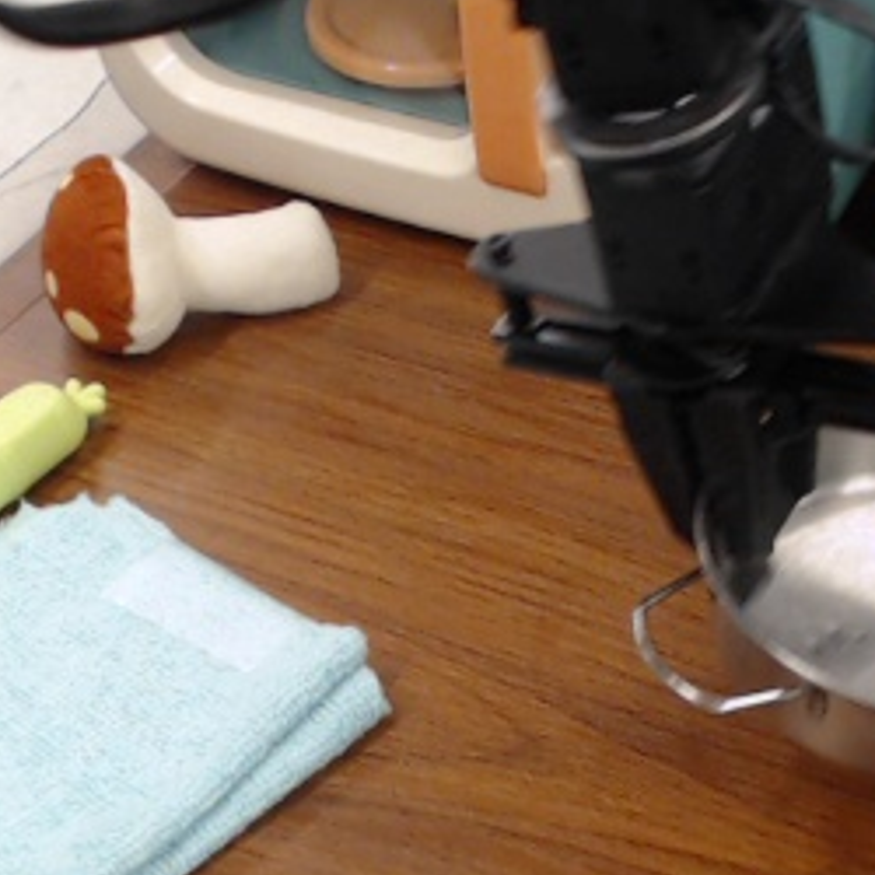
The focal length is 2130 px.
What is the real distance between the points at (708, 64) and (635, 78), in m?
0.013
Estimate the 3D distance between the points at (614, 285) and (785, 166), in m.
0.039
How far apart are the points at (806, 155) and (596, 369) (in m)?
0.062
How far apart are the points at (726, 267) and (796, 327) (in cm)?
1.8
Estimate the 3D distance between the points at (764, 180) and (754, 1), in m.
0.042
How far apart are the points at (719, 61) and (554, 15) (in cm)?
3.0
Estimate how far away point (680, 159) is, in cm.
37.0
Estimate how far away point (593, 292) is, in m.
0.419
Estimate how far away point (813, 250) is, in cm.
41.1
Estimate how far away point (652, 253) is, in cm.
39.9
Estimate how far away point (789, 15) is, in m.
0.390
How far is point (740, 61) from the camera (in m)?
0.377
